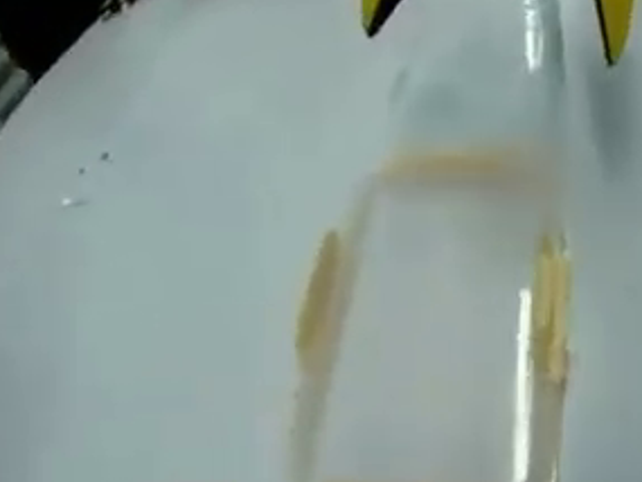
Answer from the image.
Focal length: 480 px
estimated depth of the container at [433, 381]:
19.0cm
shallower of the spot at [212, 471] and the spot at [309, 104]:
the spot at [212, 471]
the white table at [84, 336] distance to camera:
30.5cm
